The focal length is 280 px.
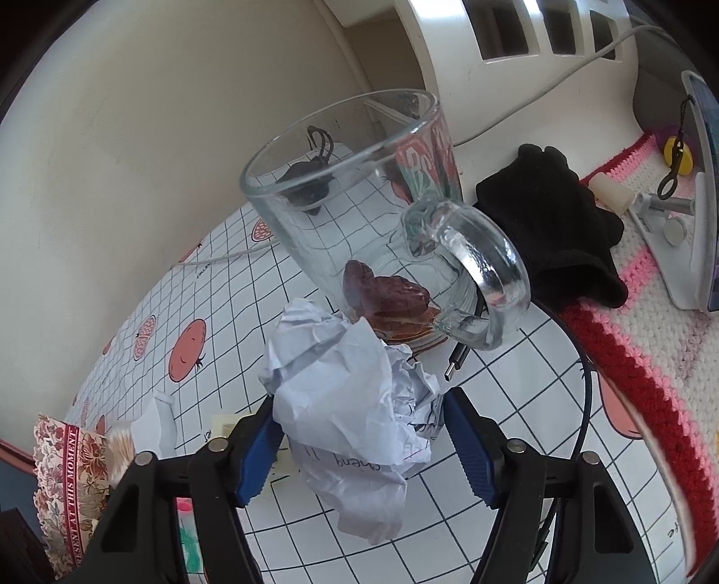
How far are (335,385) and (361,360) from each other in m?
0.01

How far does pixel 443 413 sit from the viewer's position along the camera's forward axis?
0.342 feet

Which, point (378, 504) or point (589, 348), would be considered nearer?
point (378, 504)

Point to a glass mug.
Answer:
[373, 216]

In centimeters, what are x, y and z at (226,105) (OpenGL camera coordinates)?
(-21.9, 33.4, -30.0)

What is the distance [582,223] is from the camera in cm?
13.1

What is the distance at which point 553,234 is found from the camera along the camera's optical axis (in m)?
0.14

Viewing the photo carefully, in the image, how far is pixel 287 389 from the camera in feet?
0.28

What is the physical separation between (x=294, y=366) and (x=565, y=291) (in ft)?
0.49

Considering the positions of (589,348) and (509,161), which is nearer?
(589,348)

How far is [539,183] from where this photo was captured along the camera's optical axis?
156mm

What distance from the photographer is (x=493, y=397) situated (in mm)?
138

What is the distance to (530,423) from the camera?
0.12m

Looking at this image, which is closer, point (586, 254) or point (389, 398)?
point (389, 398)

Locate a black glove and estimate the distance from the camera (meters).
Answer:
[553,225], 0.141 meters

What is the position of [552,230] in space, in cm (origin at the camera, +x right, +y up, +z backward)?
(11.9, 5.5, -14.0)

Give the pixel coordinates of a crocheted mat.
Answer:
[652,360]

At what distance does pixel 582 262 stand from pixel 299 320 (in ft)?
0.47

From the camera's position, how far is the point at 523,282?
0.204 ft
